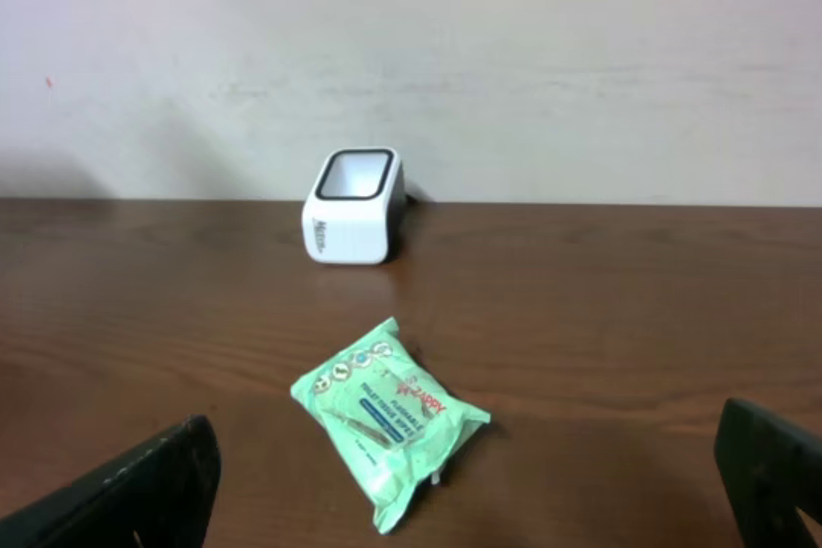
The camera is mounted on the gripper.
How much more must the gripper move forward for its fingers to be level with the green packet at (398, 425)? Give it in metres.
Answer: 0.145 metres
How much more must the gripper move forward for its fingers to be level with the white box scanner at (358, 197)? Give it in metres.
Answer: 0.397 metres
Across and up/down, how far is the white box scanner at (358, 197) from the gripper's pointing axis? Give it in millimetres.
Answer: 99 millimetres to the left; 63 millimetres down
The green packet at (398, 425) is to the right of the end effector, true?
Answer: nope
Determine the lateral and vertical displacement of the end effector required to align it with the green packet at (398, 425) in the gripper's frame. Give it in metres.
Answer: 0.034 metres to the left; 0.123 metres down
